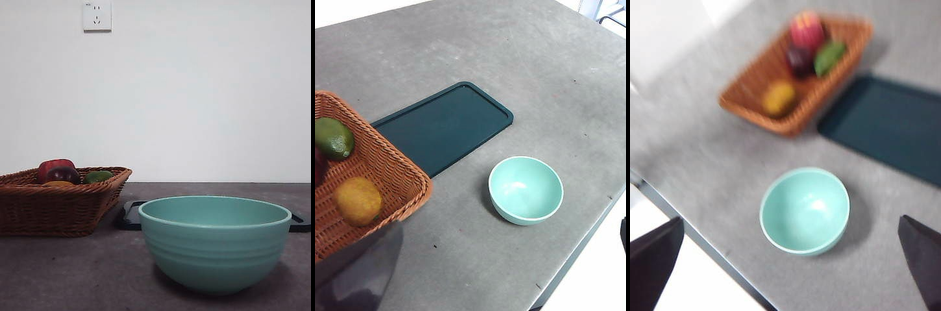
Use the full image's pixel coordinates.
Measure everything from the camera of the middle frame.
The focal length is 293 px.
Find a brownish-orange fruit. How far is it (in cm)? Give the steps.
Location: (358, 200)
Endpoints: (344, 182), (373, 220)
Span in pixels = sqrt((373 - 344)^2 + (220 - 182)^2) = 48 px
Actual span ≈ 6.6 cm
Depth = focal length * actual span / span in pixels = 293 * 6.6 / 48 = 40.3 cm
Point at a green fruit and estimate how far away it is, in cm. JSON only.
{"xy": [330, 137], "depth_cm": 44.5}
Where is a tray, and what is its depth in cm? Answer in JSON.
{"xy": [445, 125], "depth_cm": 58.4}
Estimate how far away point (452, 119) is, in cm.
60.0
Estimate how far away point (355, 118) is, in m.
0.475
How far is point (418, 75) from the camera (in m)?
0.674
